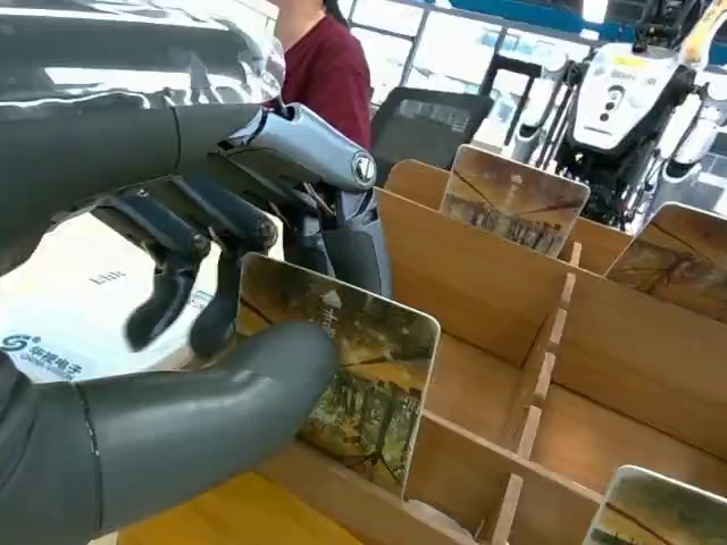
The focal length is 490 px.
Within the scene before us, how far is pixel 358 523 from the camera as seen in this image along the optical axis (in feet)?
0.388

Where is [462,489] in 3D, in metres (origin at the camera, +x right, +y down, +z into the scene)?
(0.026, 0.056, 0.127)

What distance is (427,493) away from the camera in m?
0.130

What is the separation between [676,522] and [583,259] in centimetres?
13.9

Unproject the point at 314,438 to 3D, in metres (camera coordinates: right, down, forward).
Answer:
(-0.013, 0.042, 0.122)

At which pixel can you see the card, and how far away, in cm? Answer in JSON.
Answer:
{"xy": [357, 376], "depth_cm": 11.5}

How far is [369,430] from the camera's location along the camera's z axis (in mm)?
116

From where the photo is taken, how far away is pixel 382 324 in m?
0.110

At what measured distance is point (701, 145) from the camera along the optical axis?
129.1 centimetres

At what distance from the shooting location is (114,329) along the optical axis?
0.699 ft

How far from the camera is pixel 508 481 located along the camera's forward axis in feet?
0.396

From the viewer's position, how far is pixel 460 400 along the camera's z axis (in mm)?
183
